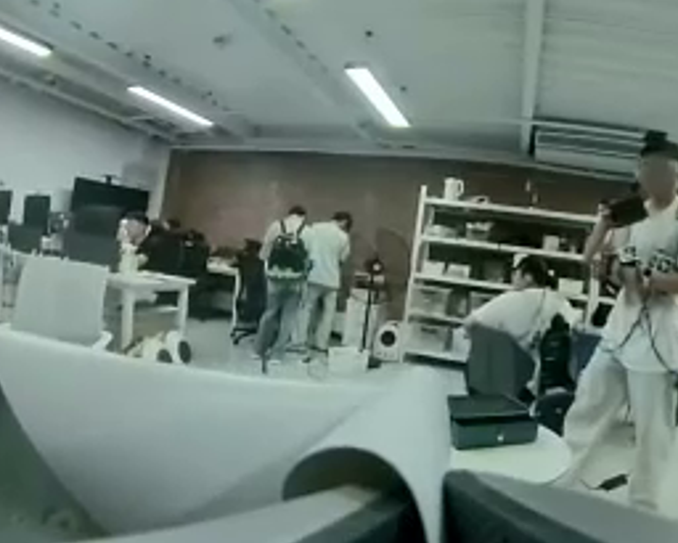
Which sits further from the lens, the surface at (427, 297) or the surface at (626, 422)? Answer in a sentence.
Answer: Out of the surface at (626, 422) and the surface at (427, 297), the one further from the camera is the surface at (427, 297).
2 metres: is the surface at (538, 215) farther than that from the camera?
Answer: yes
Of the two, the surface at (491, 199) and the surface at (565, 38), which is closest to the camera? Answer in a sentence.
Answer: Between the surface at (491, 199) and the surface at (565, 38), the one closer to the camera is the surface at (565, 38).
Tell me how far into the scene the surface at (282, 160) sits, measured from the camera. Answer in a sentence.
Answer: In camera coordinates, the surface at (282, 160) has a depth of 5.66 metres.
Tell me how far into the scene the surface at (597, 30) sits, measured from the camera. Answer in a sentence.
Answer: The z-distance from the camera to the surface at (597, 30) is 2.06 metres.
